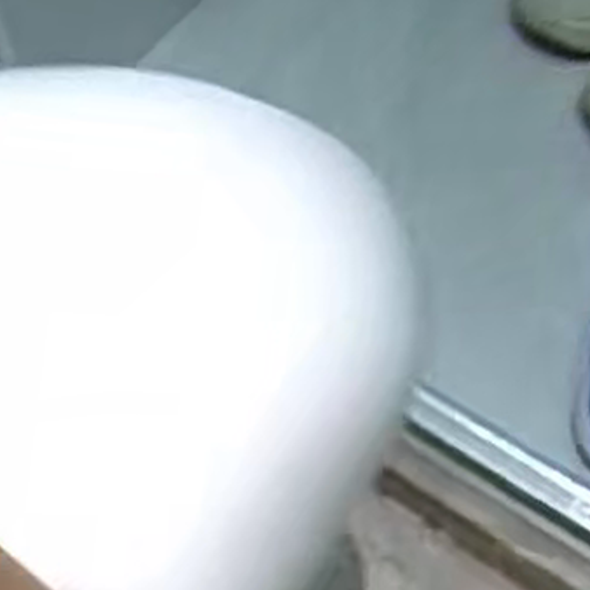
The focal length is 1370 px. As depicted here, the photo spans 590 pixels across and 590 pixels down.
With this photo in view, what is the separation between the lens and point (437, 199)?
41.48 inches

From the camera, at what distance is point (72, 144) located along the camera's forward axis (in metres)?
0.383

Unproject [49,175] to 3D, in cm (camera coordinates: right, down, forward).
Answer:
(-6.8, -3.3, 38.4)

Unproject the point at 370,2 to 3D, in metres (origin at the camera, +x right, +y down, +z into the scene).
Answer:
(0.060, -0.229, 1.072)

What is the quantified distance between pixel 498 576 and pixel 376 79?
39.8 centimetres

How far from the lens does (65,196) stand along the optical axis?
15.13 inches

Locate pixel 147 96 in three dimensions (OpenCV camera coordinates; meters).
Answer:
(-0.041, -0.056, 0.387)

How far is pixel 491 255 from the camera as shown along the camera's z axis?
1037 millimetres

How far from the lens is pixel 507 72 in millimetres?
1078

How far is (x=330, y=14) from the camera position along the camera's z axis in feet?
3.497

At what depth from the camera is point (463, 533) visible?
2.922 feet

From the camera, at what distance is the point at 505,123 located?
1.067m

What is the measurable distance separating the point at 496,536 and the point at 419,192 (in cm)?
29.6

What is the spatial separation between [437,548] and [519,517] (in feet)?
0.263

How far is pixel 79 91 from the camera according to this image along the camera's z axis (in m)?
0.389
